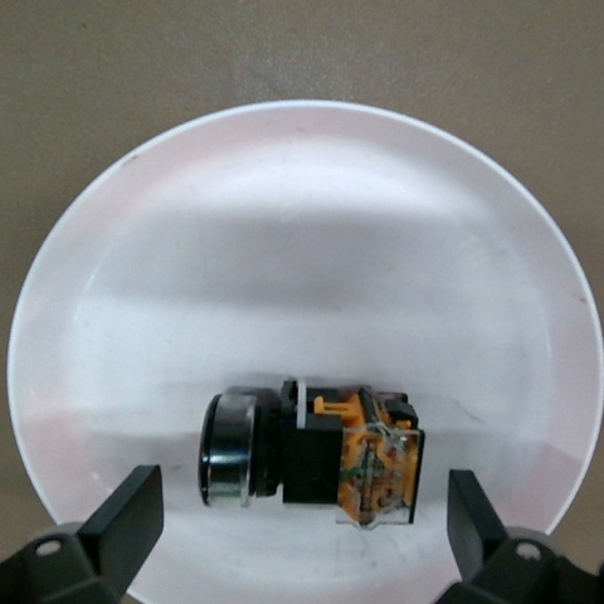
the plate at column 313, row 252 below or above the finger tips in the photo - Above
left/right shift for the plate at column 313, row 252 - Right: 0.2 centimetres
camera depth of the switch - 14.5 centimetres
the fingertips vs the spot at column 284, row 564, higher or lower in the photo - Higher
